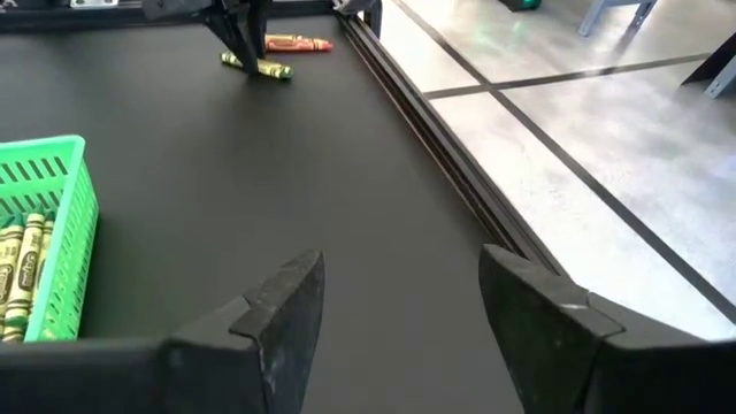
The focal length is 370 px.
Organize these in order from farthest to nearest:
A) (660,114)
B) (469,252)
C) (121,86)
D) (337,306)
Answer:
(660,114) → (121,86) → (469,252) → (337,306)

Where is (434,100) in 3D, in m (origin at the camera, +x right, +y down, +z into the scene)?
(0.341, -0.538, 1.920)

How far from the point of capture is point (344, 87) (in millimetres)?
419

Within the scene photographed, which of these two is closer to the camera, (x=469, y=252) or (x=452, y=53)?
(x=469, y=252)

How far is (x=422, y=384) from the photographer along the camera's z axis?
21.5cm

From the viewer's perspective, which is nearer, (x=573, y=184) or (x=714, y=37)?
(x=573, y=184)

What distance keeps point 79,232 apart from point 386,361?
20.2 centimetres

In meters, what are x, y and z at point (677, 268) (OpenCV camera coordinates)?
(1.108, 0.225, 1.325)

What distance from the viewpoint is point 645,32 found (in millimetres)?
2714

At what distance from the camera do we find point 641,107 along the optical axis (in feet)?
6.72

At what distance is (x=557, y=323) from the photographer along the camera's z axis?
68 mm

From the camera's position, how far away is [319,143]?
1.150 feet

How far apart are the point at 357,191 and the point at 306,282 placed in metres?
0.23

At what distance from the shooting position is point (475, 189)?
0.30 meters

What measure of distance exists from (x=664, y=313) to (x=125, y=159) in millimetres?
1514

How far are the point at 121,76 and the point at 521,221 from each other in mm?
424

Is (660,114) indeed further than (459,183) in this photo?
Yes

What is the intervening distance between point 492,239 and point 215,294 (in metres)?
0.20

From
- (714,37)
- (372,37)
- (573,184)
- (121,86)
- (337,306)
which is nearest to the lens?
(337,306)

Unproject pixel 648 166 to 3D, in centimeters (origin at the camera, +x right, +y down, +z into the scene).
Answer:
(128.9, -18.1, 170.6)

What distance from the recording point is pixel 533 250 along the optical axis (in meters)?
0.26

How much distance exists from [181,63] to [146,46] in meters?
0.06

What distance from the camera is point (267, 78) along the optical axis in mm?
419
